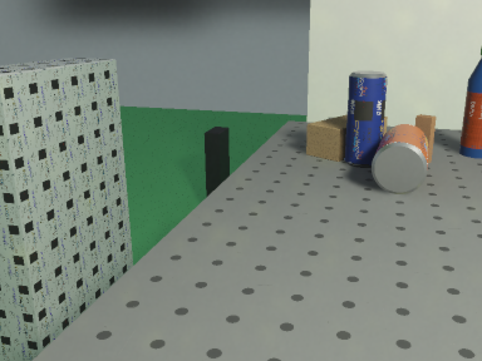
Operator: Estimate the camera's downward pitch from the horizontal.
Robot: 18 degrees.
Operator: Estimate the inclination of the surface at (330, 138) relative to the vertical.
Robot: 0 degrees.
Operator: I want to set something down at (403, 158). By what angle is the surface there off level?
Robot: 90 degrees.
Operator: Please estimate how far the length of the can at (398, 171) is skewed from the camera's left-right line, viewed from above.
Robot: 69 degrees.
